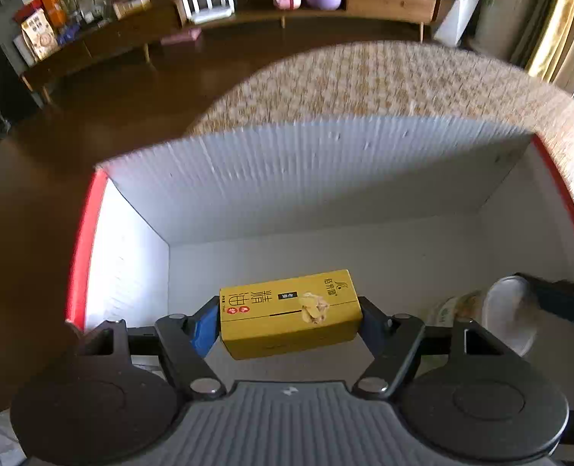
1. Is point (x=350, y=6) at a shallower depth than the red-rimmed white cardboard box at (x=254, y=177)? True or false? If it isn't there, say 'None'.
False.
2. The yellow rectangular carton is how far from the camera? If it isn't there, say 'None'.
12.3 cm.
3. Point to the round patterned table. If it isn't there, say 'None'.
(x=388, y=82)
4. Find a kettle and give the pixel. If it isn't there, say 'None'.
None
